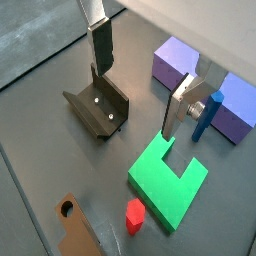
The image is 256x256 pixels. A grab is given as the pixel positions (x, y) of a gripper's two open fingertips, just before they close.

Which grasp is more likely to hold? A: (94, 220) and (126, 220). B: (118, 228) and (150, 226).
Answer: B

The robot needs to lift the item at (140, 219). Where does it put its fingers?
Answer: [[119, 211], [150, 225]]

